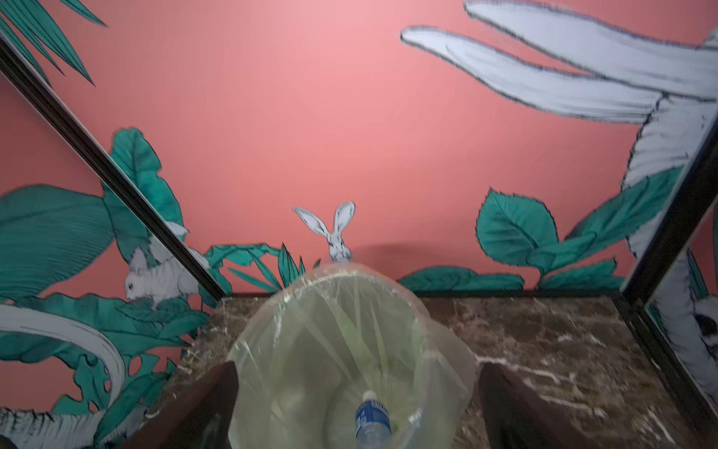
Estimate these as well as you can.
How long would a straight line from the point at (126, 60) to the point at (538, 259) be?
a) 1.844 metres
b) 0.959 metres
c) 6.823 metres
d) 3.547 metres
b) 0.959 metres
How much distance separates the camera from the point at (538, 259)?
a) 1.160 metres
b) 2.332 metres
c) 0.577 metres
c) 0.577 metres
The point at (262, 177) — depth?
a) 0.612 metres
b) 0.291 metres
a) 0.612 metres
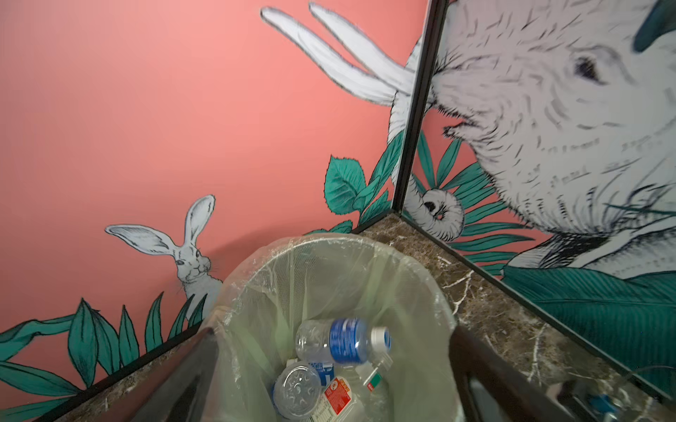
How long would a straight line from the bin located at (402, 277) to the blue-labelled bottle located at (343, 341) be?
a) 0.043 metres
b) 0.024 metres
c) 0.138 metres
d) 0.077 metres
c) 0.138 metres
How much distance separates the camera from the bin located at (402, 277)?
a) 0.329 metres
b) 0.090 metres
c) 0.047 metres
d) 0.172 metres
a) 0.329 metres
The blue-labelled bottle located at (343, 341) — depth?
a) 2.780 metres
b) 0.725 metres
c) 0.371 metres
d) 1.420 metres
c) 0.371 metres
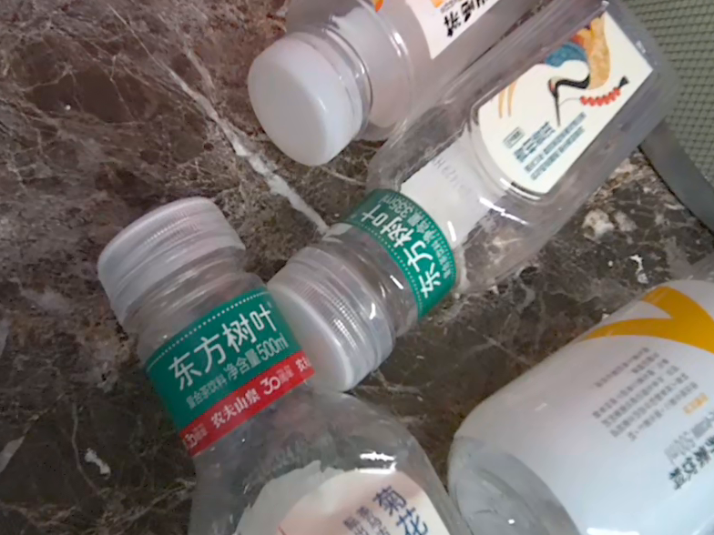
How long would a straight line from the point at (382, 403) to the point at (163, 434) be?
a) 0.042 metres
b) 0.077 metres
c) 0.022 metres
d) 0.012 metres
b) 0.077 metres
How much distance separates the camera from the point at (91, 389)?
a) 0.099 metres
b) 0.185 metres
b) 0.185 metres
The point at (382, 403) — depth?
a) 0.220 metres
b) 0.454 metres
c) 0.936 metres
a) 0.220 metres
